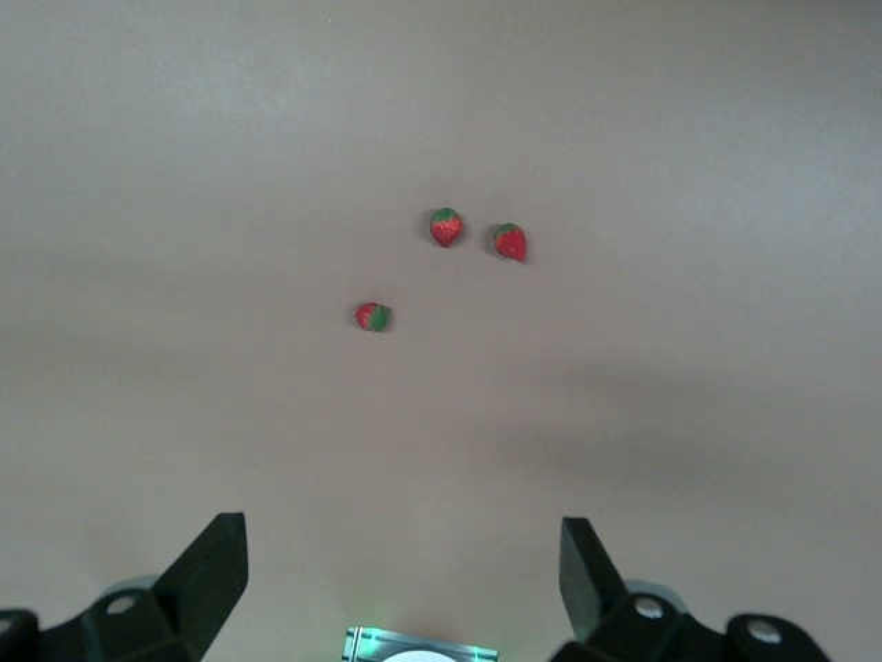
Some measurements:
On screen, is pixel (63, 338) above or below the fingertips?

Above.

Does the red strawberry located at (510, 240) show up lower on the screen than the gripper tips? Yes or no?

No.

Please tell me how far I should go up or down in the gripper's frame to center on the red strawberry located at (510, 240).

10.8 centimetres up.

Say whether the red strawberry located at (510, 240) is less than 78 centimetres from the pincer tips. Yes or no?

Yes.

